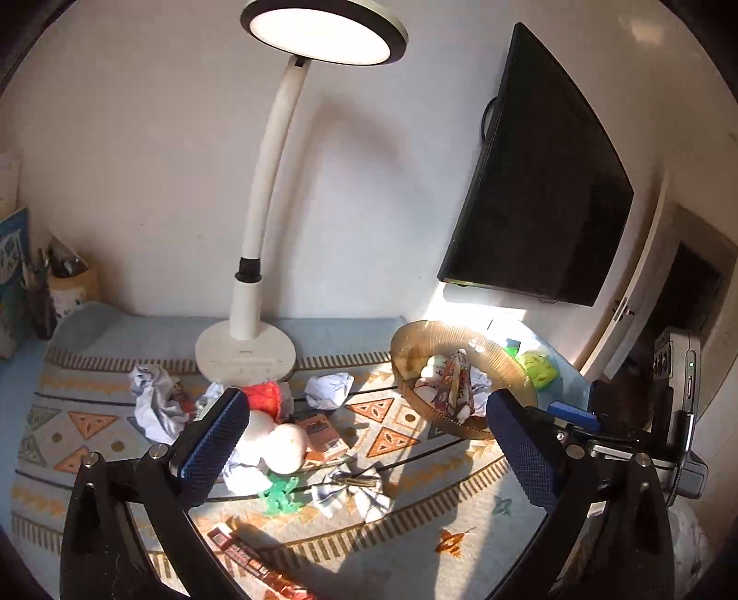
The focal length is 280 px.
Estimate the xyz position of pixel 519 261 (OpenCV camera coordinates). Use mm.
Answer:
(325, -99, 533)

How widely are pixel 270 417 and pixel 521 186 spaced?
53.2cm

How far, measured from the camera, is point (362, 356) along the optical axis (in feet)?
1.59

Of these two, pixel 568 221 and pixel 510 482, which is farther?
pixel 568 221

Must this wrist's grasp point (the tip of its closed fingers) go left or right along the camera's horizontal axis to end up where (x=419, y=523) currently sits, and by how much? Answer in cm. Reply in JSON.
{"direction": "right", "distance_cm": 6.0}

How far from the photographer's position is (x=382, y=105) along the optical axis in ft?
1.20

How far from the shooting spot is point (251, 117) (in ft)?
1.01

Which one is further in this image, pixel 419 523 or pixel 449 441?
pixel 449 441

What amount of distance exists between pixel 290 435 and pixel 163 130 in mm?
422

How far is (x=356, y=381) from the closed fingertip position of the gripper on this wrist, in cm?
31.1

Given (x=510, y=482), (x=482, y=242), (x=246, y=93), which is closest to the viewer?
(x=246, y=93)

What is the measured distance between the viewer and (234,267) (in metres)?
0.42

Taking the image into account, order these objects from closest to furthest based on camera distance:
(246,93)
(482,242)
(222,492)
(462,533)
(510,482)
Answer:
(222,492) → (462,533) → (246,93) → (510,482) → (482,242)

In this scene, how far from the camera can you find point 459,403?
37.1 centimetres

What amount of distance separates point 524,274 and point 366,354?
0.40 meters

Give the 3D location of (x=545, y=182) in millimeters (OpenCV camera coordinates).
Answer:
(359, -252, 444)

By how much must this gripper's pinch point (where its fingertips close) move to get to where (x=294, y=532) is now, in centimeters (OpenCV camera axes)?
(-6.9, 18.2, 7.4)

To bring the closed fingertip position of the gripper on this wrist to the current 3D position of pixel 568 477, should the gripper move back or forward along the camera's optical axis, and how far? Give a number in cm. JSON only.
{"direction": "back", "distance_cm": 7.8}

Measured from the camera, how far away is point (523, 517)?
25.6 cm

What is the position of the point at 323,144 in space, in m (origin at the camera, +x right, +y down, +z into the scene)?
(-0.064, -0.246, 0.372)

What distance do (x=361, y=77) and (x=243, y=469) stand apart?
20.61 inches

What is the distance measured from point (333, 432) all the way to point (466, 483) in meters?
0.19

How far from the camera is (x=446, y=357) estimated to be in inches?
21.00

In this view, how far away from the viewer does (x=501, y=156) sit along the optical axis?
0.38m

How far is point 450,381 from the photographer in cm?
38.4

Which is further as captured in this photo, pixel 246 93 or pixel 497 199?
pixel 497 199

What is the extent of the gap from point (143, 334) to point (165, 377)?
5.57 inches
